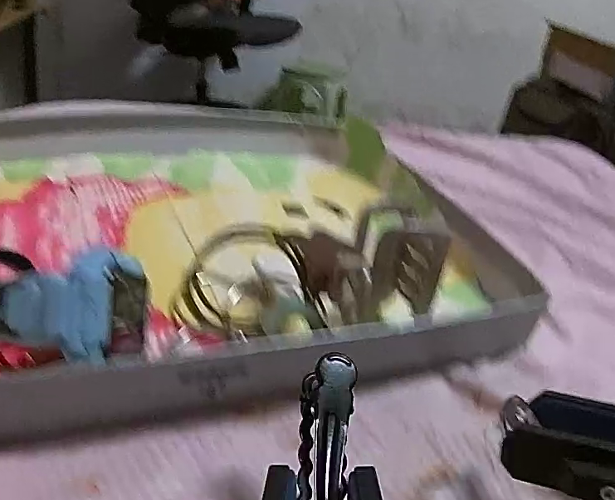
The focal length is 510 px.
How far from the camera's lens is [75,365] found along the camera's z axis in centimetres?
14.2

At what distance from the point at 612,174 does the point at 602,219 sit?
243 mm

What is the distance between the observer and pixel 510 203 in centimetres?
43.3

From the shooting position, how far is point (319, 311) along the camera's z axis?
0.217 metres

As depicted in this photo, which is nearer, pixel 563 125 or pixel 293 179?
pixel 293 179

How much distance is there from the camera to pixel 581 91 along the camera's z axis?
4.684 ft

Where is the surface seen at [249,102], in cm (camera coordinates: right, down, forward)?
(-25.0, -64.9, 216.1)

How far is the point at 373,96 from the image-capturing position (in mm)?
2349

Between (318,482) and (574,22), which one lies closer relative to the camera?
(318,482)

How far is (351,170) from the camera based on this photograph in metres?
0.408

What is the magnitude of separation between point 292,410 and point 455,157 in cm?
42.6

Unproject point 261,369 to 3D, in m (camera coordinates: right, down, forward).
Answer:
(-0.016, 0.042, 0.176)

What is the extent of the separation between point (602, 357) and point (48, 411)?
0.296m

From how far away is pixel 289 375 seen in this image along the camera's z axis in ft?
0.609

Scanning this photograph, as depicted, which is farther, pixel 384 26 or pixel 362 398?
pixel 384 26

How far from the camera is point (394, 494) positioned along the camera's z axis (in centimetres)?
16.1

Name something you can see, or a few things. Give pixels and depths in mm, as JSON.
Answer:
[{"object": "beige slotted holder", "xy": [403, 268], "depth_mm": 219}, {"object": "blue watch", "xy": [55, 306], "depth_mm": 145}, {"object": "dark hair clip", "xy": [326, 438], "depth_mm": 125}, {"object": "grey tray", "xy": [13, 409], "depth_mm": 137}]

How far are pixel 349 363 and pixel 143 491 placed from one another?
76mm
